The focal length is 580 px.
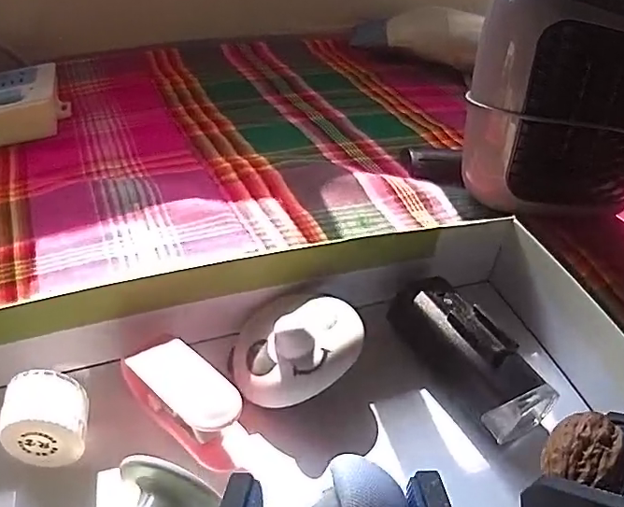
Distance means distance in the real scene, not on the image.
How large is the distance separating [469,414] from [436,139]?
0.731ft

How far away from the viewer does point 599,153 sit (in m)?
0.27

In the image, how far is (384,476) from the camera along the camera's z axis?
10.8 centimetres

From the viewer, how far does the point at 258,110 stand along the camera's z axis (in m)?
0.37

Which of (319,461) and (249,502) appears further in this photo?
(319,461)

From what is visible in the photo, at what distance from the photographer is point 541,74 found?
24.4 cm

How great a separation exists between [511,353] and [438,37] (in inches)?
13.61

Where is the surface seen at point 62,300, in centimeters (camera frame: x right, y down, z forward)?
(-7.9, 1.3, 17.0)

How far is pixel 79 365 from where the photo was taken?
0.18m

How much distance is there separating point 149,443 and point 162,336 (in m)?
0.04

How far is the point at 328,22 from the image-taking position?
0.52 meters

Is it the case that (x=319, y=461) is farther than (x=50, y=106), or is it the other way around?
(x=50, y=106)

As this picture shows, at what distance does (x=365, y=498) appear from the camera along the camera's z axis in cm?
10.2

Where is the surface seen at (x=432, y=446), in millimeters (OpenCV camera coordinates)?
(40, 63, 179)

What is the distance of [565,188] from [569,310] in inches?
4.03

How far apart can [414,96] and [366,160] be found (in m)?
0.12

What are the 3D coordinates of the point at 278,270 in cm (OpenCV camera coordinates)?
(-1.1, 0.6, 19.9)

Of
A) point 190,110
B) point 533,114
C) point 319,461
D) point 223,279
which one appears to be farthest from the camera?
point 190,110

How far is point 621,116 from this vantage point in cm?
25.9

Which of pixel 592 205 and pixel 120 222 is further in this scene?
pixel 592 205

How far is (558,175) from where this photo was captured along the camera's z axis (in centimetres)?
27.7

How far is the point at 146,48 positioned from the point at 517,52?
330mm

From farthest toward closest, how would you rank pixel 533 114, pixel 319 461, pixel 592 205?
pixel 592 205 > pixel 533 114 > pixel 319 461
